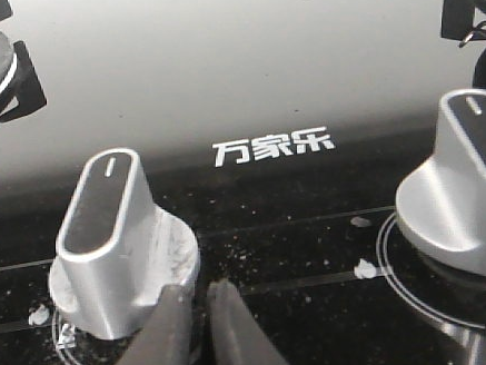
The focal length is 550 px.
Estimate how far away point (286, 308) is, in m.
0.156
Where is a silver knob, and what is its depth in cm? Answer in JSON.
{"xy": [122, 248], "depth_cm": 13.5}
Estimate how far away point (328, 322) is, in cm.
15.0
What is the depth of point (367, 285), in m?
0.157
